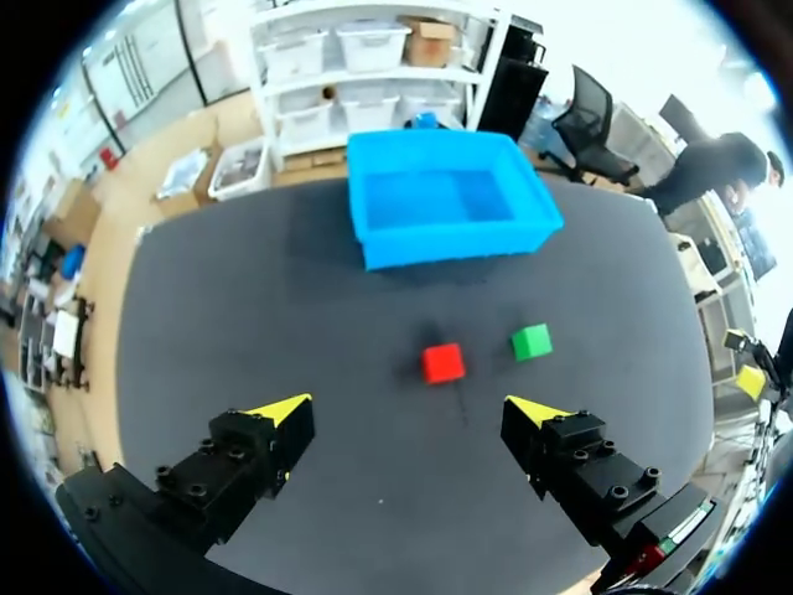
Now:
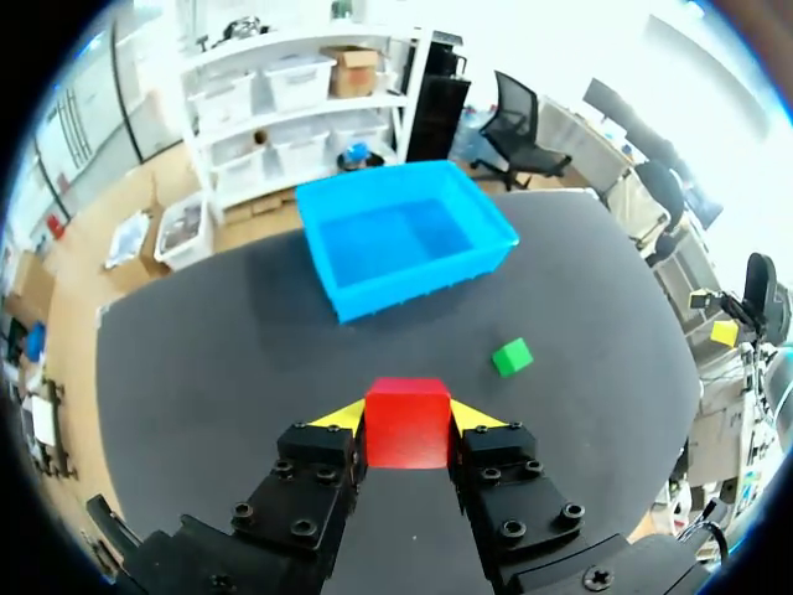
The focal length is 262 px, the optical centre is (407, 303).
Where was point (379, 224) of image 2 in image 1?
[427, 185]
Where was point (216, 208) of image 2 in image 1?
[276, 155]
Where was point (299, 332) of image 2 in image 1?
[326, 271]
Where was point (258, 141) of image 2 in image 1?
[326, 97]
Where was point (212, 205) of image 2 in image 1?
[273, 151]
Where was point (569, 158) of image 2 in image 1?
[636, 168]
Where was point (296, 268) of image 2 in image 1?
[338, 212]
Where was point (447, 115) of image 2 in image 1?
[521, 101]
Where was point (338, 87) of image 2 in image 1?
[412, 55]
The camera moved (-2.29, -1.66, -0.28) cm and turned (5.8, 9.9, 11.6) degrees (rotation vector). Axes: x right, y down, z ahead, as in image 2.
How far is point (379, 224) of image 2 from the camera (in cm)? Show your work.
In image 1: (427, 185)
Lens distortion: too large to triangulate
Depth by eye ≈ 34.9 cm
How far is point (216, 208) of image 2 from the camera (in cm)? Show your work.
In image 1: (276, 155)
Lens distortion: too large to triangulate
Depth by eye ≈ 107.6 cm
